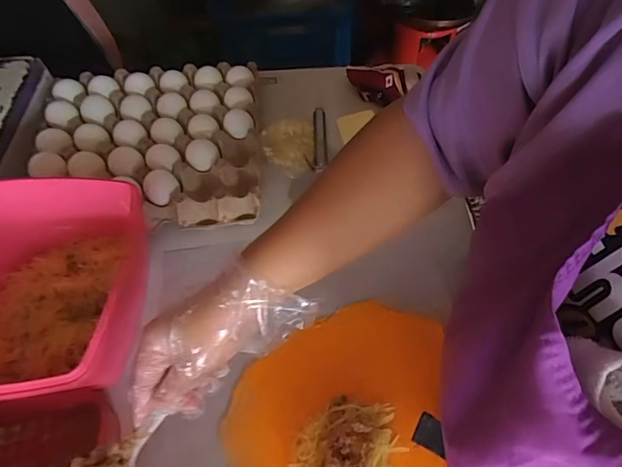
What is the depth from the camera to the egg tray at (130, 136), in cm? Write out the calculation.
Opposite edges: (28, 160), (262, 159)
Actual size parallel to the image plane ≈ 32.1 cm
Size in pixels = √((262 − 28)² + (160 − 159)²) = 234 px
Focal length ≈ 450 px
Depth = focal length × actual size ÷ size in pixels = 450 × 32.1 ÷ 234 = 61.7 cm
